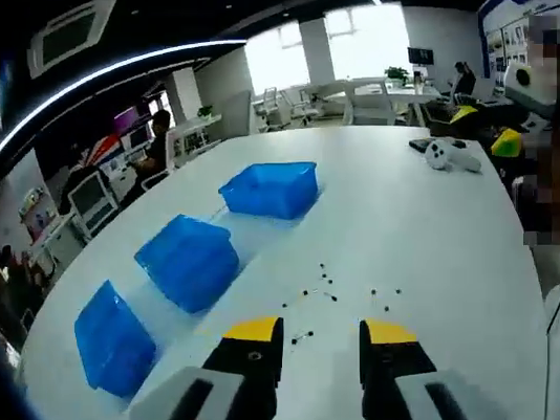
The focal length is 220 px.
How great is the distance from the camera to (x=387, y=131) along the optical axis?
0.670 m

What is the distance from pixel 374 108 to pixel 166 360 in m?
2.103

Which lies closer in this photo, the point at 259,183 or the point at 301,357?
the point at 301,357

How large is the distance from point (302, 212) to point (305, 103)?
4.094 metres

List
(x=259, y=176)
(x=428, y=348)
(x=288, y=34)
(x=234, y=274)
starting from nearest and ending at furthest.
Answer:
(x=428, y=348), (x=234, y=274), (x=259, y=176), (x=288, y=34)

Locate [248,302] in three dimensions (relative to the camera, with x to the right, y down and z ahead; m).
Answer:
(-0.042, 0.112, 0.255)

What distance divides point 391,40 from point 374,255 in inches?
170.39

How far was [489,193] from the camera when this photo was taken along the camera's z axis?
0.273m

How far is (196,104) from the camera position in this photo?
4.225 m

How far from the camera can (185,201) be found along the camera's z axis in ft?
1.984

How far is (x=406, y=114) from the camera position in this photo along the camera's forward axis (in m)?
1.707

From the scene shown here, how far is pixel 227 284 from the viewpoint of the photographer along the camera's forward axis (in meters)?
0.291

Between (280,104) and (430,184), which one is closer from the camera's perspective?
(430,184)

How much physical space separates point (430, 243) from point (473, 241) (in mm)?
69

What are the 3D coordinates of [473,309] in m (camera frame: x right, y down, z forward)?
(0.196, 0.104, 0.145)

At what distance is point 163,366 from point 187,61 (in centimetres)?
526.3

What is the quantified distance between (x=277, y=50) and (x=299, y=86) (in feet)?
3.237

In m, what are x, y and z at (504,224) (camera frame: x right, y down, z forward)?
(0.340, 0.018, 0.206)

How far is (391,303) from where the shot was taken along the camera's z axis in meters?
0.196

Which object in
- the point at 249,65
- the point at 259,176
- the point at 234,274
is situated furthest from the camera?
the point at 249,65

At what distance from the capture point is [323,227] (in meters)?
0.336

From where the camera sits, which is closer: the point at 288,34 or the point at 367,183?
the point at 367,183

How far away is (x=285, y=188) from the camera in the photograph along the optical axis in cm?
34.9
